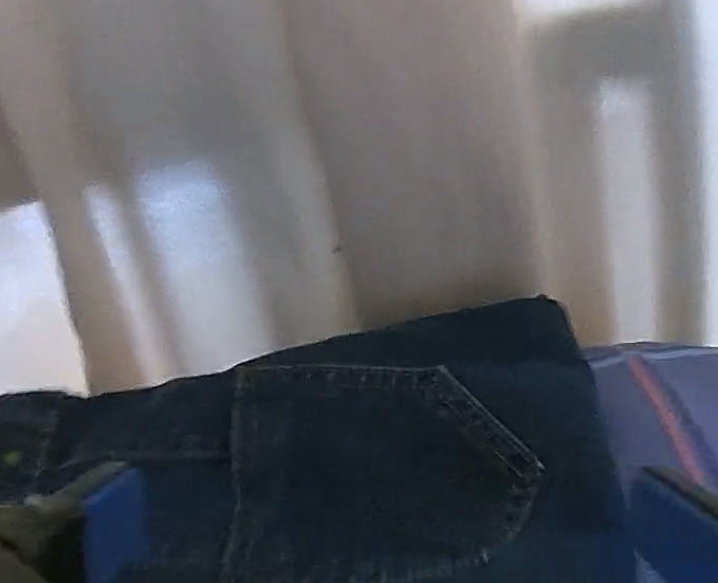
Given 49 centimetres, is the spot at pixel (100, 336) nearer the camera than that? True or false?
true
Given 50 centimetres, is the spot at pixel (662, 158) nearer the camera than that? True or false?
true
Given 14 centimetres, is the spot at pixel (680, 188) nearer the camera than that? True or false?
false
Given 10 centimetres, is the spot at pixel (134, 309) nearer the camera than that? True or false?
false
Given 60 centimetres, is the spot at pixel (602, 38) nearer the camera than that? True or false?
true
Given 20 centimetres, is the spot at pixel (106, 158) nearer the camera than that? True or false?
false
